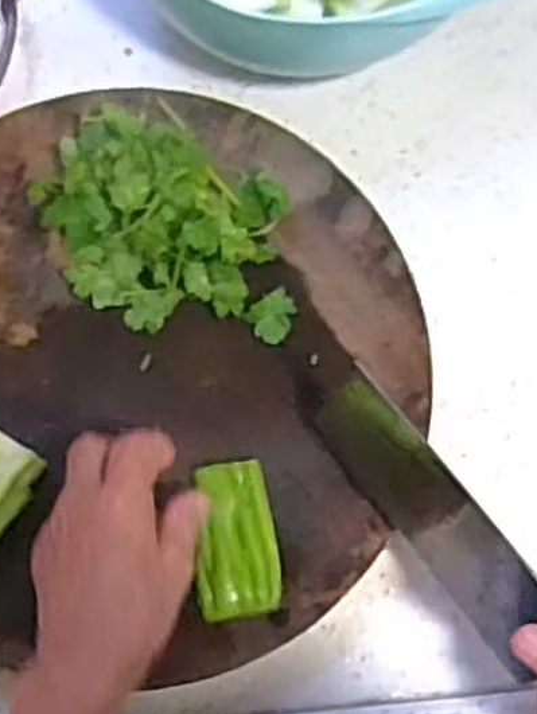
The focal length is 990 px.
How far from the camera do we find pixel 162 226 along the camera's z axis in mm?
523

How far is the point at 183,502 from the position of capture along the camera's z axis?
18.22 inches

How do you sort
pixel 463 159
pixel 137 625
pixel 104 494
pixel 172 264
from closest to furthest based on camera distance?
1. pixel 137 625
2. pixel 104 494
3. pixel 172 264
4. pixel 463 159

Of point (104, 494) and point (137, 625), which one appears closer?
point (137, 625)

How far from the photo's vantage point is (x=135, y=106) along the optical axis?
22.57 inches

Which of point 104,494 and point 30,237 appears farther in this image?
point 30,237

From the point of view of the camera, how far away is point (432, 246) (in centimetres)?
59.9

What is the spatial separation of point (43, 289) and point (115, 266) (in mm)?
40

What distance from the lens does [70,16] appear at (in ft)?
2.089

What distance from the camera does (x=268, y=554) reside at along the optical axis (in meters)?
0.492

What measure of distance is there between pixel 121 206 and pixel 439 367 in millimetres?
200

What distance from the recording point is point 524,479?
0.568 meters

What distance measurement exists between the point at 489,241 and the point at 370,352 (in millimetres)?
114

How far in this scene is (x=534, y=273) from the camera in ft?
1.949

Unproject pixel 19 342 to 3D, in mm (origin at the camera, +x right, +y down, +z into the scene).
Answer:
(-134, -7, 540)

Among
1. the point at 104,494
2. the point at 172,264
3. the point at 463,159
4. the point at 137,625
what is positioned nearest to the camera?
the point at 137,625

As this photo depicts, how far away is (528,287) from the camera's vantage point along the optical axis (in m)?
0.590

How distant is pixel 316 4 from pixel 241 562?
32.6 centimetres

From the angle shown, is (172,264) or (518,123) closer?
(172,264)

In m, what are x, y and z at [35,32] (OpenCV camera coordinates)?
(-0.140, -0.190, 0.635)

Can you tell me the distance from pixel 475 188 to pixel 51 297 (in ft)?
0.834

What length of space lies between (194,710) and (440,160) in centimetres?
34.9

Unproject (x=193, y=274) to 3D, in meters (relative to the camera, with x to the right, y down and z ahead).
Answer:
(-0.039, -0.041, 0.528)
